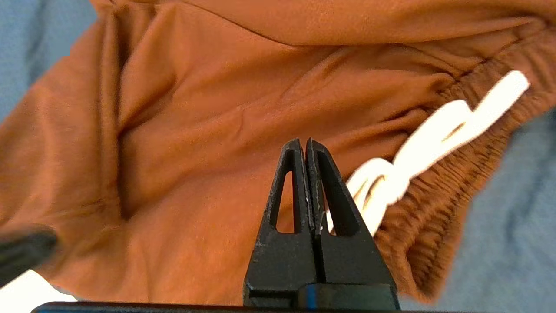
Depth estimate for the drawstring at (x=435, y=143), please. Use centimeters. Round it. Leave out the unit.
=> 18
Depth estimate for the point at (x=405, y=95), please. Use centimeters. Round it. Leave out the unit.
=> 19
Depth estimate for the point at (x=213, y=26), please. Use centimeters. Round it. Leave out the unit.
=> 21
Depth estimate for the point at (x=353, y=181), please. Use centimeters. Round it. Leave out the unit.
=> 18
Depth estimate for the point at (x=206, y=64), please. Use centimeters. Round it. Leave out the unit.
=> 22
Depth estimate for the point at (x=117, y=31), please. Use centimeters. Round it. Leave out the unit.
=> 23
